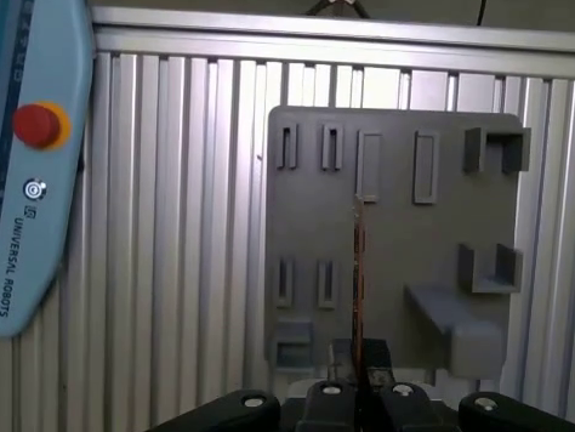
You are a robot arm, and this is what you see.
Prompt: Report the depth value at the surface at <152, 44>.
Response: 39.0 centimetres.

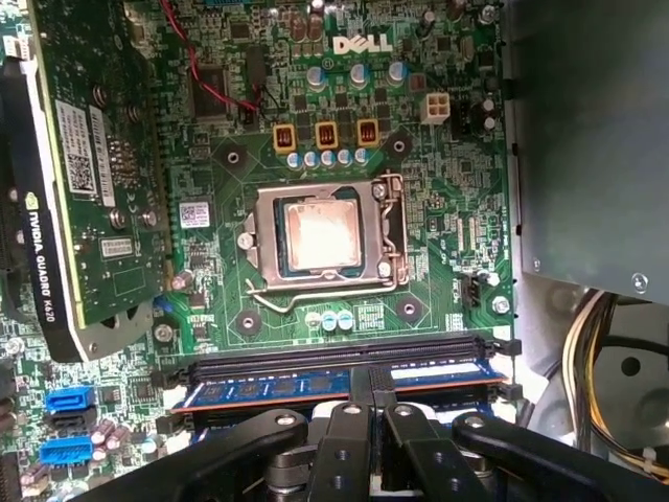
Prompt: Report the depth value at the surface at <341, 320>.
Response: 18.4 centimetres.

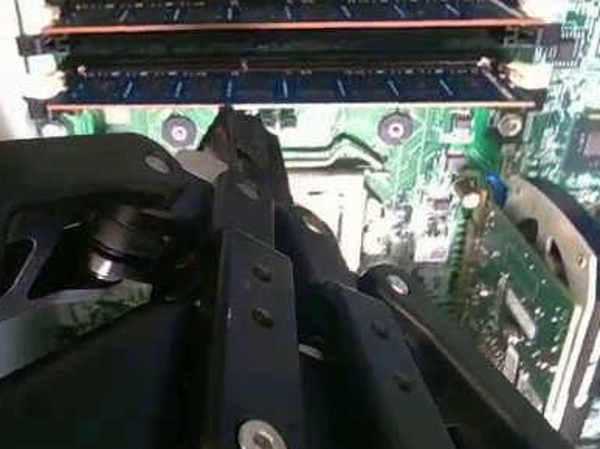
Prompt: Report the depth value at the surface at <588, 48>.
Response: 20.7 centimetres.

